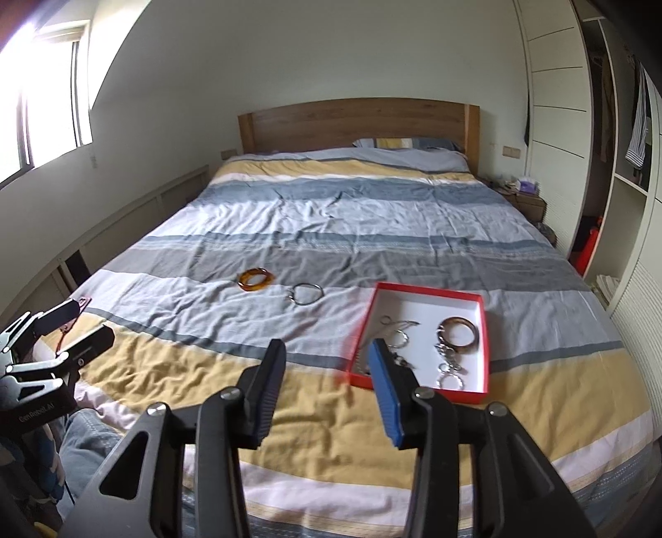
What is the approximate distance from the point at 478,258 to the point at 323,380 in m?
0.507

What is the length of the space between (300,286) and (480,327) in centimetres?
37.6

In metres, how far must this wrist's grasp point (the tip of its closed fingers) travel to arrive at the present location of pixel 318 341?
0.303

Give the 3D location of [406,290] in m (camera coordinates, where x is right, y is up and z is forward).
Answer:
(0.151, -0.023, 0.465)

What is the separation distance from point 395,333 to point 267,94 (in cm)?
201.7

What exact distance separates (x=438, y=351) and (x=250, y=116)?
2071mm

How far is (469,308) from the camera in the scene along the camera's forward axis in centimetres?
42.9

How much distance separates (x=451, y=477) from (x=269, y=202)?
1.115 m

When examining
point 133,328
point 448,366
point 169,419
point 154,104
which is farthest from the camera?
point 154,104

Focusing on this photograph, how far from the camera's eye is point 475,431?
62mm

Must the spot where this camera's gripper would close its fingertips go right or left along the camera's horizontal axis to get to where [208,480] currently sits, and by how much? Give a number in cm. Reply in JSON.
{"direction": "left", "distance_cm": 3.1}

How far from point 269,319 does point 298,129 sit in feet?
5.600

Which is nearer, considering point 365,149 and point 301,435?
point 301,435

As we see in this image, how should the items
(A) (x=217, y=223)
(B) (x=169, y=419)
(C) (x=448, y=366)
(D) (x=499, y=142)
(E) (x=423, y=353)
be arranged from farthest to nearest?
(D) (x=499, y=142)
(A) (x=217, y=223)
(E) (x=423, y=353)
(C) (x=448, y=366)
(B) (x=169, y=419)

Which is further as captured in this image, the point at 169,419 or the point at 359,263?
the point at 359,263

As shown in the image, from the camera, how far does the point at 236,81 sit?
1.521m

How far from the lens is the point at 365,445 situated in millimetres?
270

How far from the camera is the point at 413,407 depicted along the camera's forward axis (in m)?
0.077

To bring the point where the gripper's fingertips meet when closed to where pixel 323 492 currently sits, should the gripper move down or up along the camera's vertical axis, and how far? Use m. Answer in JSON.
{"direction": "down", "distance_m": 0.214}

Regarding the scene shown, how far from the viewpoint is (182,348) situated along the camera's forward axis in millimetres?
415

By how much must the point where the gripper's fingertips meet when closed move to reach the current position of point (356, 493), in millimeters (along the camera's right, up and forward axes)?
(33, -213, 85)

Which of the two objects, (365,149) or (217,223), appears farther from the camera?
(365,149)

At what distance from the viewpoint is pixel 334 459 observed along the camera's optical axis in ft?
0.846

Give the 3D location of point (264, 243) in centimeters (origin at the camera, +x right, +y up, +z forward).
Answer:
(-18.4, 10.1, 72.7)

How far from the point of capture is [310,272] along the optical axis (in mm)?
595

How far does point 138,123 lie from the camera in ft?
3.770

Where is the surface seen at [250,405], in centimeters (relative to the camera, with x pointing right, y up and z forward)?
(-2.6, -4.3, 7.6)
